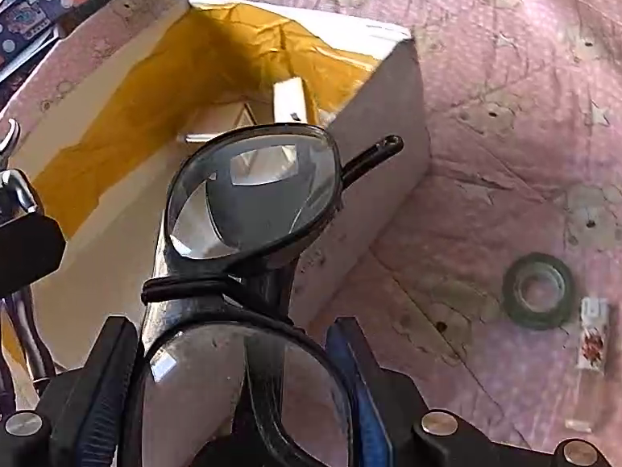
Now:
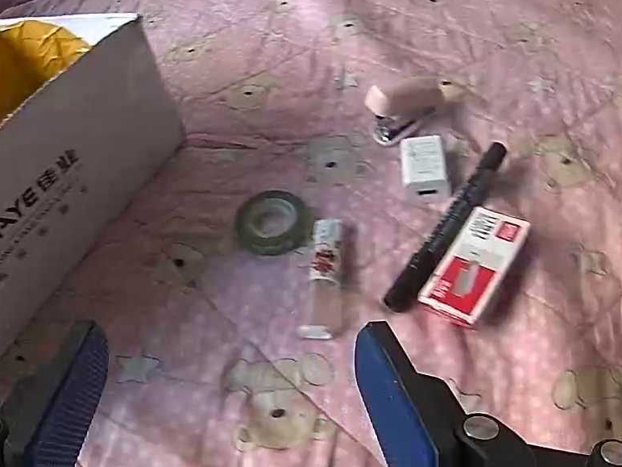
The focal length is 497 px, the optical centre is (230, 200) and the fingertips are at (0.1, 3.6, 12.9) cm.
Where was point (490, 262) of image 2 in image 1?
out of view
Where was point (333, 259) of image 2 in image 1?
[600, 346]
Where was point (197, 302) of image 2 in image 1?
[463, 377]
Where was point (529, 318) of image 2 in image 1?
out of view
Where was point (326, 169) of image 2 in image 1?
[587, 229]
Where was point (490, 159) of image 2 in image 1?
out of view
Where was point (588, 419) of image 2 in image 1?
out of view
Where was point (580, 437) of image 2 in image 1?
out of view
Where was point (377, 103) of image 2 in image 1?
out of view
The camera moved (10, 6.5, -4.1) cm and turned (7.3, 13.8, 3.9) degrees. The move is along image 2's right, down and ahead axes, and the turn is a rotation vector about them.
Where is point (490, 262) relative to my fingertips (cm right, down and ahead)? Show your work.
In image 1: out of view, so can't triangulate
Estimated depth ≈ 24.2 cm
Right of the camera ≈ 14.2 cm
Down from the camera ≈ 3.3 cm
From the fingertips = (right, down, depth) − fingertips = (14.2, 3.3, 24.2) − (0.1, 3.6, 12.9) = (14.1, -0.3, 11.3) cm
If I closed now, would that point be between the fingertips? no
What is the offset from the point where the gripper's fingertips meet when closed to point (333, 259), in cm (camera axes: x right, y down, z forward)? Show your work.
In image 1: (600, 346)
Lens distortion: too large to triangulate
Estimated depth ≈ 28.9 cm
Right of the camera = (x − centre x) × depth / focal length = (333 − 230) × 28.9 / 497 = 6.0 cm
Down from the camera = (y − centre y) × depth / focal length = (259 − 200) × 28.9 / 497 = 3.4 cm
From the fingertips = (right, down, depth) − fingertips = (6.0, 3.4, 28.9) − (0.1, 3.6, 12.9) = (5.9, -0.2, 16.0) cm
If I closed now, would that point be between the fingertips? no
